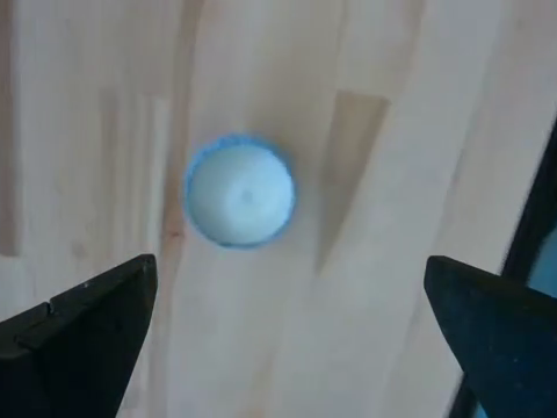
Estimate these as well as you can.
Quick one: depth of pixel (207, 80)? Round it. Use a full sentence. Seen from the camera, pixel (207, 80) lies at a depth of 22 centimeters.
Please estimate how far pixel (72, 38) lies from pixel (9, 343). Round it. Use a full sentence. As the crow flies, pixel (72, 38) to pixel (9, 343) is 20 centimeters.
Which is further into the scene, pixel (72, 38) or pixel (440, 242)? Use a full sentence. Between pixel (72, 38) and pixel (440, 242), the one lying at greater depth is pixel (440, 242).
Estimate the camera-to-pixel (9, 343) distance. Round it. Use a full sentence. From where the picture was taken, pixel (9, 343) is about 6 centimeters away.
